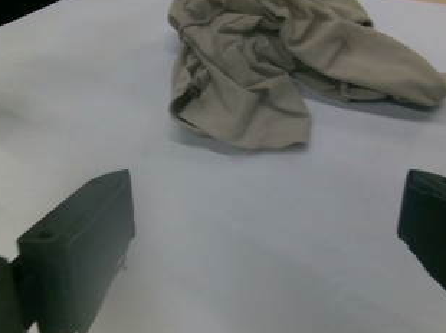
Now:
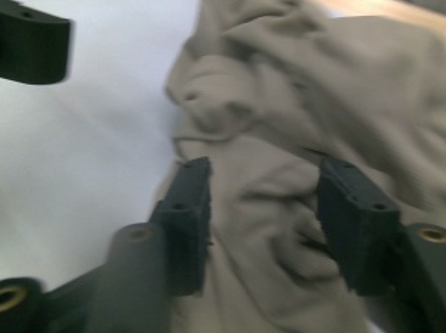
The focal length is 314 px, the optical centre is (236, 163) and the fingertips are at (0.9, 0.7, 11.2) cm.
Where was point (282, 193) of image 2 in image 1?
[241, 28]
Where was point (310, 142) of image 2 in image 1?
[253, 9]
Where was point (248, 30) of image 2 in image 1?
out of view
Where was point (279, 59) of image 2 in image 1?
out of view
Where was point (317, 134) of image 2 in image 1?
[255, 1]
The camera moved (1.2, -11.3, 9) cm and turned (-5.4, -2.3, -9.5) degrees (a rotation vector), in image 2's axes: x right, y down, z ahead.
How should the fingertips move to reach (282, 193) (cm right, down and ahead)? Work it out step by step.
In image 1: (241, 28)
Lens distortion: small
With the camera's turn undone = (241, 28) rotated by (5.4, 2.3, 9.5) degrees = (280, -5)
Parallax in y = -5 - 193 = -198 px
Pixels from centre = -5 - 163 = -168 px
Depth = (focal length * move down - pixels from centre * move ahead) / parallax = (314 * (-11.3) - (-168) * 9) / (-198) = (-3548.2 - (-1512)) / (-198) = -2036.2 / (-198) = 10.3 cm
Right of the camera = (x - centre x) * depth / focal length = (282 - 236) * 10.3 / 314 = 1.5 cm
Down from the camera = (y - centre y) * depth / focal length = (193 - 163) * 10.3 / 314 = 1.0 cm
Offset = (right, down, depth) - fingertips = (1.5, 1.0, 10.3) - (0.9, 0.7, 11.2) = (0.6, 0.3, -0.9) cm
If I closed now, would that point be between the fingertips? yes
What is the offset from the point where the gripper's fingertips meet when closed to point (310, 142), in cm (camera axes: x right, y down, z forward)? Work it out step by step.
In image 1: (253, 9)
Lens distortion: small
With the camera's turn undone = (253, 9) rotated by (5.4, 2.3, 9.5) degrees = (296, -24)
Parallax in y = -24 - 142 = -166 px
Pixels from centre = -24 - 163 = -187 px
Depth = (focal length * move down - pixels from centre * move ahead) / parallax = (314 * (-11.3) - (-187) * 9) / (-166) = (-3548.2 - (-1683)) / (-166) = -1865.2 / (-166) = 11.2 cm
Right of the camera = (x - centre x) * depth / focal length = (310 - 236) * 11.2 / 314 = 2.6 cm
Down from the camera = (y - centre y) * depth / focal length = (142 - 163) * 11.2 / 314 = -0.7 cm
Offset = (right, down, depth) - fingertips = (2.6, -0.7, 11.2) - (0.9, 0.7, 11.2) = (1.7, -1.4, 0.0) cm
If I closed now, would that point be between the fingertips? maybe
